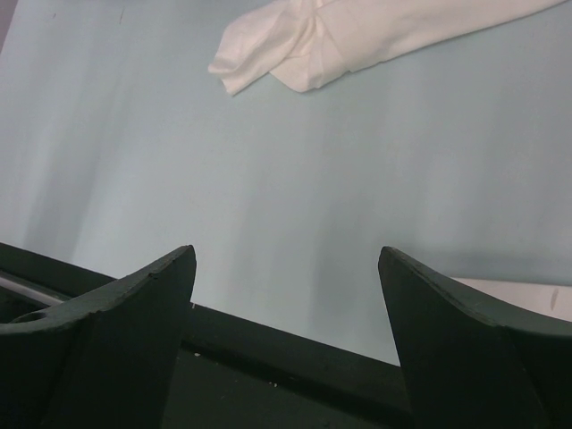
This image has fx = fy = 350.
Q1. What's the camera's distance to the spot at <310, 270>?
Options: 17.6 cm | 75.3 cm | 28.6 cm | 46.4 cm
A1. 28.6 cm

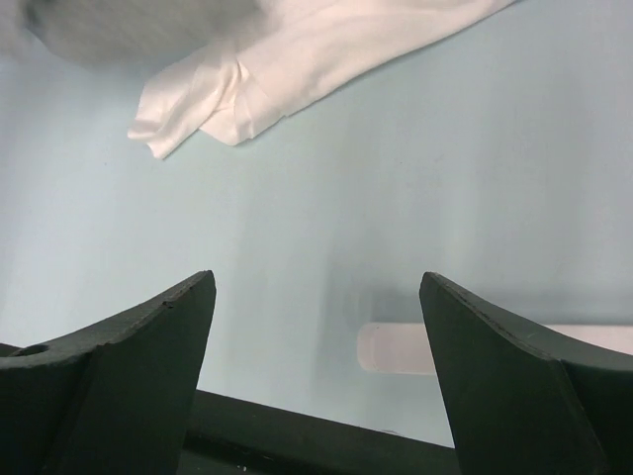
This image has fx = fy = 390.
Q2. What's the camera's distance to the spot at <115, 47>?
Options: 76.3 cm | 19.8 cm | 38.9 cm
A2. 38.9 cm

